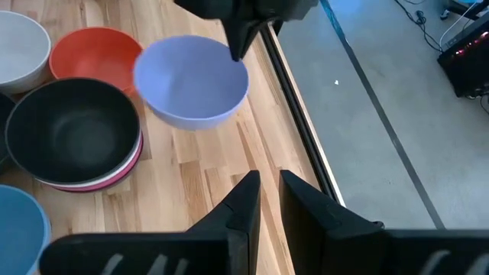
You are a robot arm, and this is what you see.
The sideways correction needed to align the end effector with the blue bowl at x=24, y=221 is 33.1 cm to the left.
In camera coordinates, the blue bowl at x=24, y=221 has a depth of 34.8 cm.
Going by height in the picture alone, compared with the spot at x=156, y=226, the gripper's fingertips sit higher.
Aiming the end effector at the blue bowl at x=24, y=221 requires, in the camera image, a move down.
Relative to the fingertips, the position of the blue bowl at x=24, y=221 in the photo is lower.
